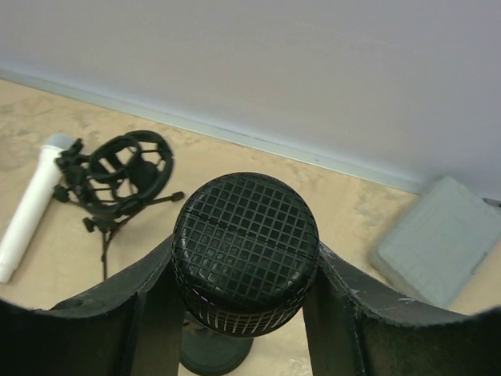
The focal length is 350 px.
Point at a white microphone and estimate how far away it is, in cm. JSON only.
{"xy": [37, 196], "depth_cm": 50.2}
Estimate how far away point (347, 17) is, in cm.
39.7
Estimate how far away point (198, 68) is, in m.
0.530
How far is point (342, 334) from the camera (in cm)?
7.8
